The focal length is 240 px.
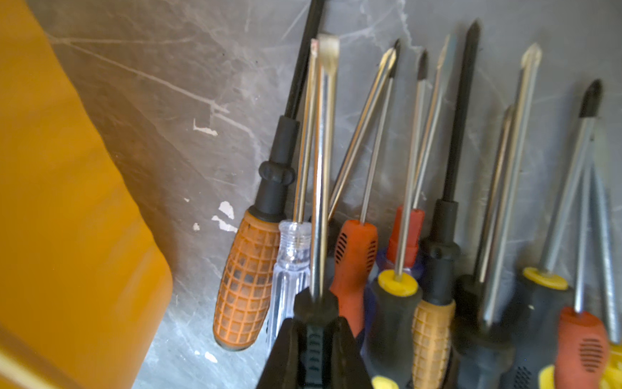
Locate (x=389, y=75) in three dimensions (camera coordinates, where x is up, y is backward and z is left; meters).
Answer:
(0.047, -0.102, -0.033)

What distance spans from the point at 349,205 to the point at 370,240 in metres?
0.02

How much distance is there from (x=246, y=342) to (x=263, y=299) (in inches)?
0.89

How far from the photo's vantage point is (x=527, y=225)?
11.0cm

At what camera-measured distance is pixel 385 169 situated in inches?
4.42

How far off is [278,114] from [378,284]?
3.20 inches

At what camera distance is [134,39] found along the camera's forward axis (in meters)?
0.11

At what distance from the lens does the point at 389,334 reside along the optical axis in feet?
0.30

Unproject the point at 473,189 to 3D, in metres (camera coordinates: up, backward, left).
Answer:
(0.002, -0.109, -0.073)

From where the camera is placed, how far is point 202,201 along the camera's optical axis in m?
0.13

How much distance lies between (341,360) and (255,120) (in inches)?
3.80

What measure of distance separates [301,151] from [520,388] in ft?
0.45

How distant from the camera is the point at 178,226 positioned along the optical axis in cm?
13.3

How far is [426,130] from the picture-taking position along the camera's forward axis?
10.3 centimetres

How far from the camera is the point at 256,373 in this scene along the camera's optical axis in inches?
5.96

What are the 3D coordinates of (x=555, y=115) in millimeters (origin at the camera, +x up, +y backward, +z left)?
(30, -99, -100)

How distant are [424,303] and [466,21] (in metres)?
0.11

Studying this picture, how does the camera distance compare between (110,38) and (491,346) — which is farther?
(110,38)

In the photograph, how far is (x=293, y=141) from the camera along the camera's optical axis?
0.353 feet
